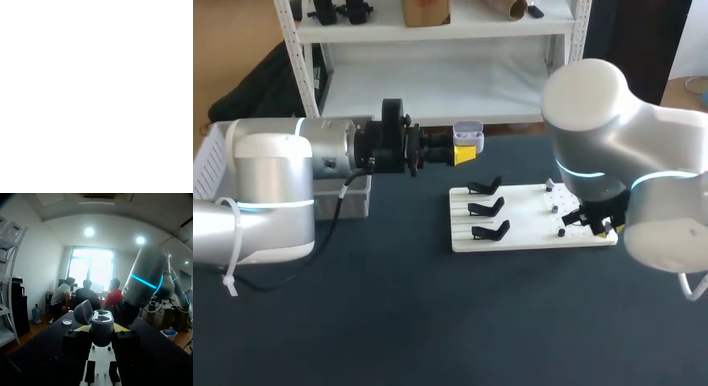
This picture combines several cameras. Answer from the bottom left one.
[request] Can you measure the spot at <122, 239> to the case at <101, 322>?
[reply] distance from the spot at <122, 239> to the case at <101, 322> is roughly 274 cm
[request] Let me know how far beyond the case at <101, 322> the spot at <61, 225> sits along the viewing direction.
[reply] The spot at <61, 225> sits deeper in the scene than the case at <101, 322>, by 161 cm.
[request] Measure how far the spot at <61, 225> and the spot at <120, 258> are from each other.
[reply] The distance from the spot at <61, 225> to the spot at <120, 258> is 228 cm.
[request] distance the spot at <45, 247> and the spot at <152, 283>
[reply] Measured point to point, the spot at <45, 247> and the spot at <152, 283> are 257 cm apart.
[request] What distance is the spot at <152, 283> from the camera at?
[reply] The spot at <152, 283> has a depth from the camera of 19 cm.
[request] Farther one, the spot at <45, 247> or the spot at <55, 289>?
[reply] As for the spot at <45, 247> and the spot at <55, 289>, the farther away is the spot at <55, 289>.
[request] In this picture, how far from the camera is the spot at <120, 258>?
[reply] The spot at <120, 258> appears at a camera distance of 283 cm.
